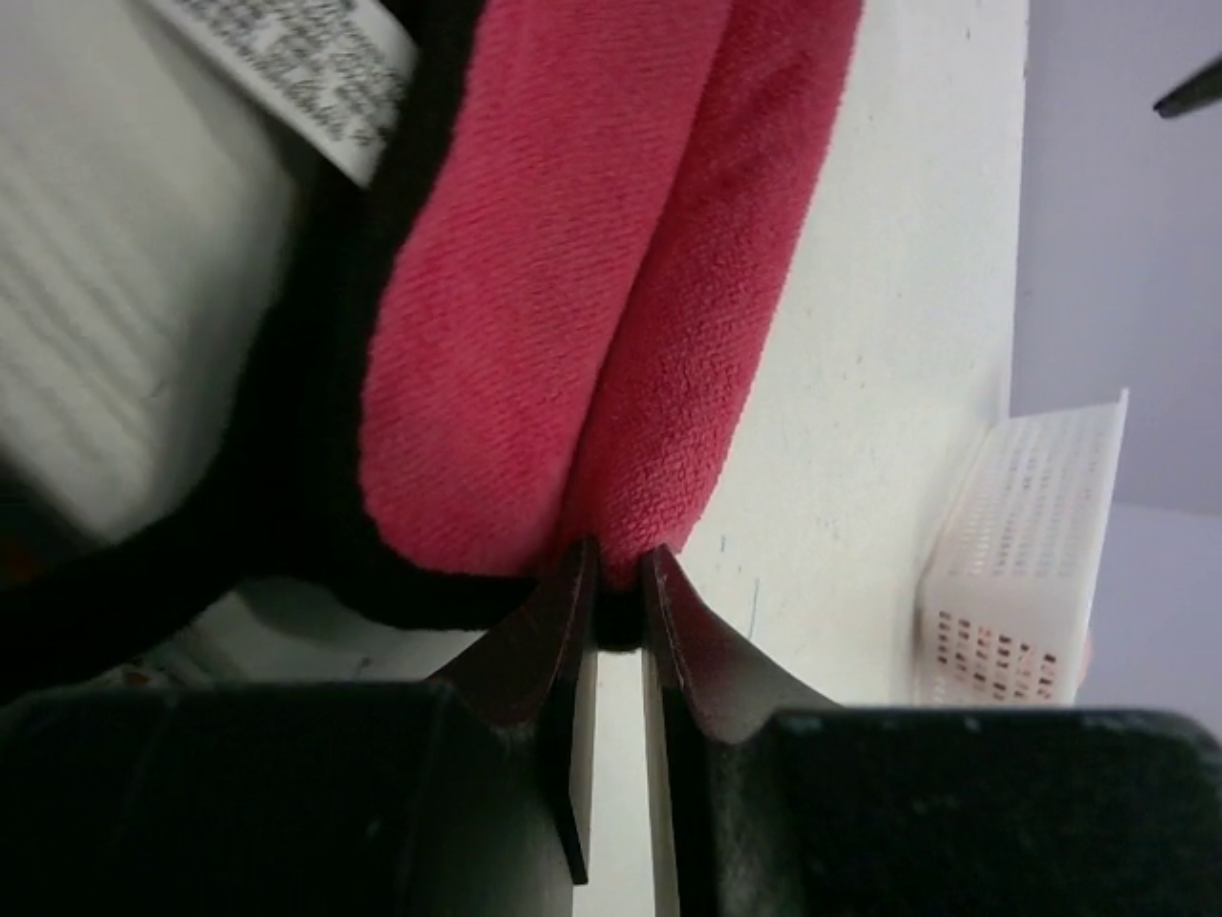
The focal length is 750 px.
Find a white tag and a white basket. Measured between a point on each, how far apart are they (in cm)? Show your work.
White tag: at (325, 65), depth ~ 10.4 cm
White basket: at (1007, 587), depth ~ 49.2 cm
Gap in the image plane ~ 32.2 cm
Depth gap = 49.2 - 10.4 = 38.8 cm
Total distance = sqrt(gap in the image plane**2 + depth gap**2) = sqrt(32.2**2 + 38.8**2) = 50.4 cm
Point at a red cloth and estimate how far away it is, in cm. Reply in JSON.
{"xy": [579, 300], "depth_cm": 13.8}
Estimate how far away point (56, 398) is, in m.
0.090
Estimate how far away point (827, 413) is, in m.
0.319
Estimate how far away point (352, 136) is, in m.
0.108
